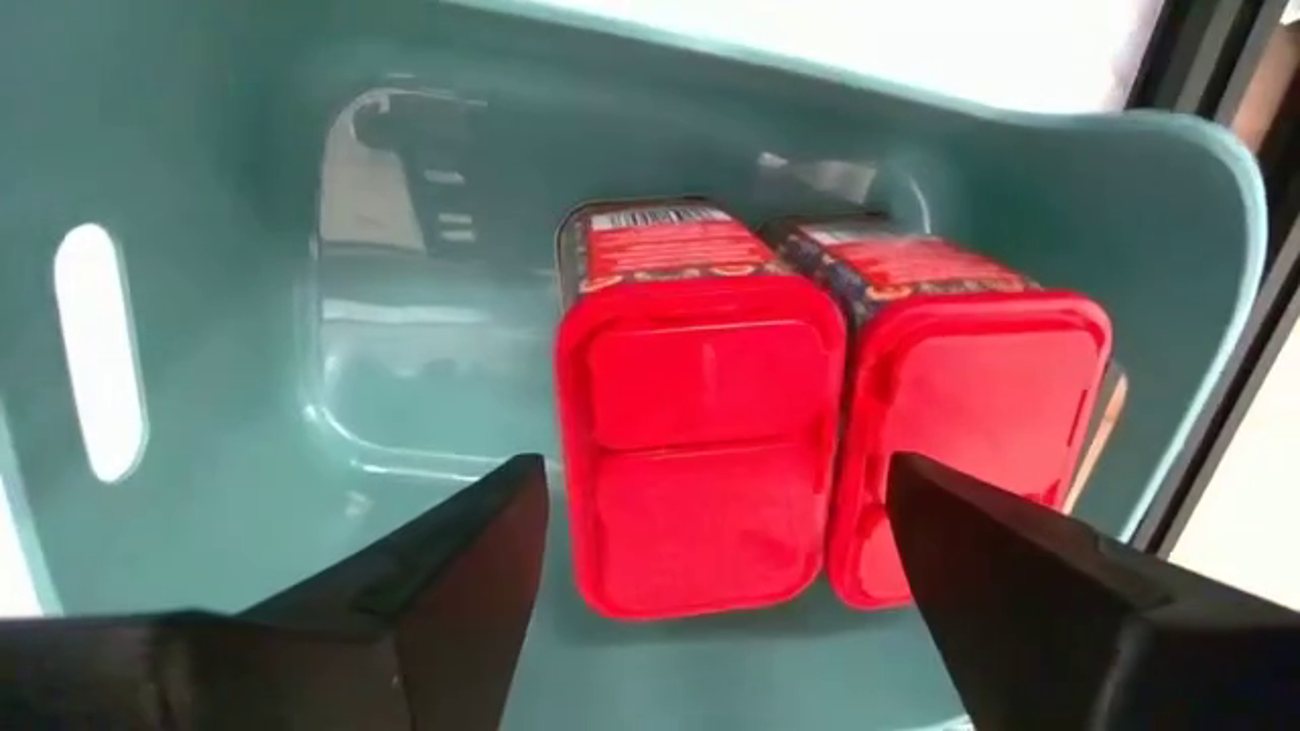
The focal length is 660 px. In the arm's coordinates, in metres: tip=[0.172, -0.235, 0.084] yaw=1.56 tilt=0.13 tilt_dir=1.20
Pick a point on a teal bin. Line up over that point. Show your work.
Teal bin: pixel (204, 242)
Going straight down, the gripper lands at: (715, 460)
Gap right in the image: about -0.103 m
Gap up in the image: about 0.029 m
Image right, in the arm's axes = (cos(yaw), sin(yaw)) = (cos(1.56), sin(1.56)) = (0.011, 1.000)
Image up, in the arm's axes = (-sin(yaw), cos(yaw)) = (-1.000, 0.011)
Move = gap right * image right + gap up * image up = -0.103 * (0.011, 1.000) + 0.029 * (-1.000, 0.011) = (-0.030, -0.103) m
Target = tip + move = (0.172, -0.235) + (-0.030, -0.103) = (0.142, -0.338) m
Distance to move = sqrt((-0.030)^2 + (-0.103)^2) = 0.107 m
Lined up already (within 0.02 m)? 0.107 >= 0.02, so no
